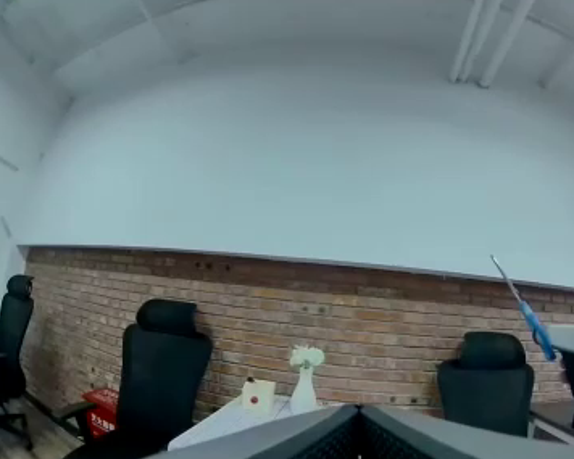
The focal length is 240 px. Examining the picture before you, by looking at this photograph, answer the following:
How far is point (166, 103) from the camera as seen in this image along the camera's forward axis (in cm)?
183.1

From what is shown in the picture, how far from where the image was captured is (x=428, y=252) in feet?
3.204

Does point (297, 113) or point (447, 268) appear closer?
point (447, 268)

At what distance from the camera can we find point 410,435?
5.5cm

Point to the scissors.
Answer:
[526, 308]

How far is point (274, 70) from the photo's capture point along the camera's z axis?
168.0cm

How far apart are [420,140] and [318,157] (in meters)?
0.563

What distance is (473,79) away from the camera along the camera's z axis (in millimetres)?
1331

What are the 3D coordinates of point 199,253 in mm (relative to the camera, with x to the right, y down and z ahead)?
(-506, 127, 1431)

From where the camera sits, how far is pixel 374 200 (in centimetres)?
113.3

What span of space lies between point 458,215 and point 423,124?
0.592m

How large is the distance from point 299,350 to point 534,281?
3.930ft

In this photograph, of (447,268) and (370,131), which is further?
(370,131)

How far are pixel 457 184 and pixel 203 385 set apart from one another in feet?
5.591

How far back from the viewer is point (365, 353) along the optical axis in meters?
1.000

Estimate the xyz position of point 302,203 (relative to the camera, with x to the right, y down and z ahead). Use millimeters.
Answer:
(72, -126, 1215)

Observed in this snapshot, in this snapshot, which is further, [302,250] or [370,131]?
[370,131]

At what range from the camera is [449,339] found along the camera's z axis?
0.913 m
